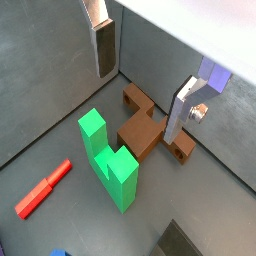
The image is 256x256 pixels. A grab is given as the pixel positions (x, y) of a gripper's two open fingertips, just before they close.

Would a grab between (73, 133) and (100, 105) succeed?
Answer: No

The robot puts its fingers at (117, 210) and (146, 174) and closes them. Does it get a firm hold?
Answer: No

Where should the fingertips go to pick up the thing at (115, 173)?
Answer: [[85, 166], [119, 136]]

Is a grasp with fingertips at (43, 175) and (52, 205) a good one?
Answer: Yes

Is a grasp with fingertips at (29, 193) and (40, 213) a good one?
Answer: Yes

